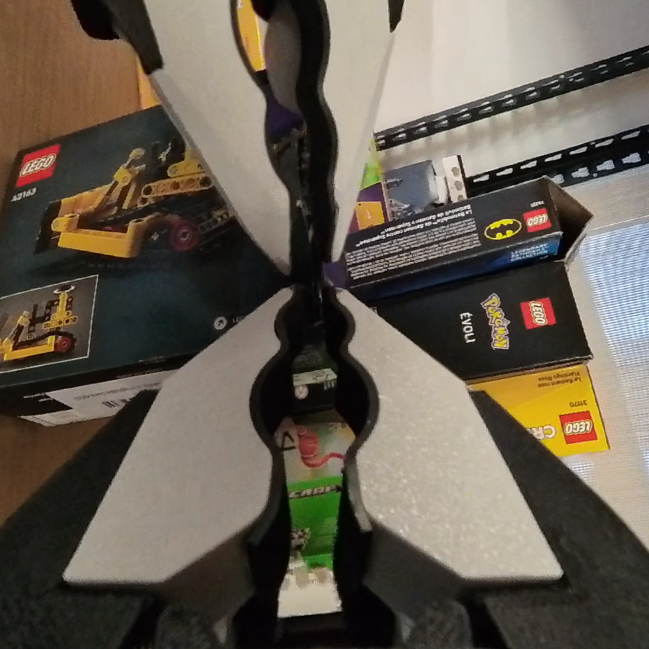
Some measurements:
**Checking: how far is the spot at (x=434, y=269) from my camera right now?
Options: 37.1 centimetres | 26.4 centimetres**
37.1 centimetres

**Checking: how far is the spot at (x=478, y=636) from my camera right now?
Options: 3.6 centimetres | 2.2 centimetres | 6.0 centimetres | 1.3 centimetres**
6.0 centimetres

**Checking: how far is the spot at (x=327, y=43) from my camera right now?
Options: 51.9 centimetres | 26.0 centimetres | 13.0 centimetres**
13.0 centimetres

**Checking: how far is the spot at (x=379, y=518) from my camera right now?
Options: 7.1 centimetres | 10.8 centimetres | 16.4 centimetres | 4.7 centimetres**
7.1 centimetres

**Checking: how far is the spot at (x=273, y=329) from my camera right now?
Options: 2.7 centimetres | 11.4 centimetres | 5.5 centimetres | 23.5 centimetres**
11.4 centimetres

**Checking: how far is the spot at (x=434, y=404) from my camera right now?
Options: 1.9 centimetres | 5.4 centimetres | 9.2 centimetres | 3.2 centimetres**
9.2 centimetres

